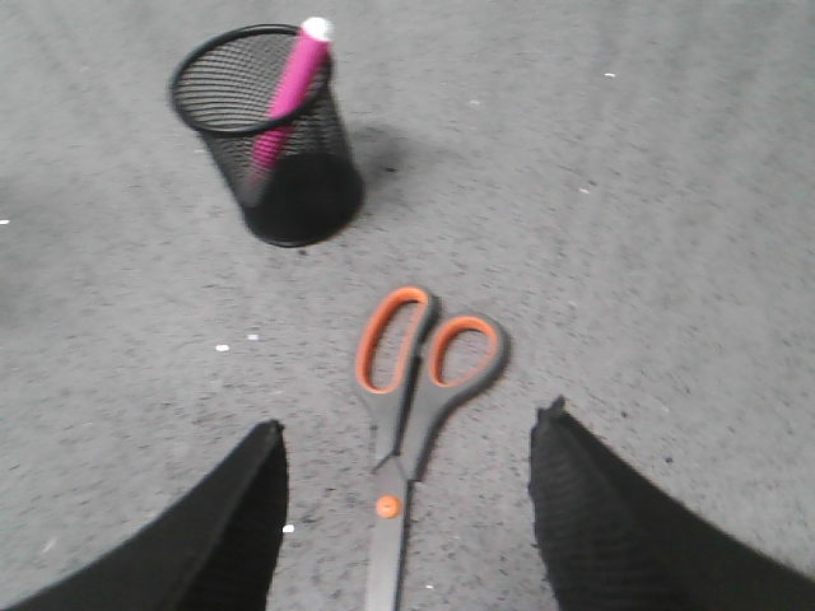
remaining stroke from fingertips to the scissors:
17.3 centimetres
